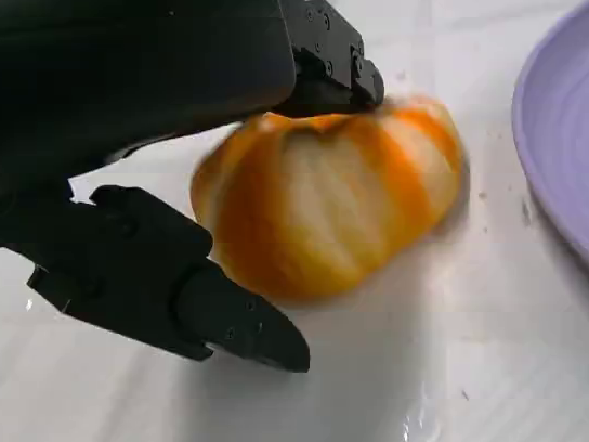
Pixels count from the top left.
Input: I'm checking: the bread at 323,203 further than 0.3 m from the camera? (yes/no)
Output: No.
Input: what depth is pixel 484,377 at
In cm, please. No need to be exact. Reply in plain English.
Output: The distance from the camera to pixel 484,377 is 12 cm.
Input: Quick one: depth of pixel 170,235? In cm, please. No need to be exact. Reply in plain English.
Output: The distance from the camera to pixel 170,235 is 10 cm.
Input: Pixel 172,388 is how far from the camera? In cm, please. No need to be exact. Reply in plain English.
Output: The depth of pixel 172,388 is 16 cm.
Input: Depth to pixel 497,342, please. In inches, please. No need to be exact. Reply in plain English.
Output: The camera sees pixel 497,342 at a depth of 5 in.
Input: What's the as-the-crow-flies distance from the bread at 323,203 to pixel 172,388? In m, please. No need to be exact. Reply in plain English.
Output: The segment joining the bread at 323,203 and pixel 172,388 has a length of 0.09 m.
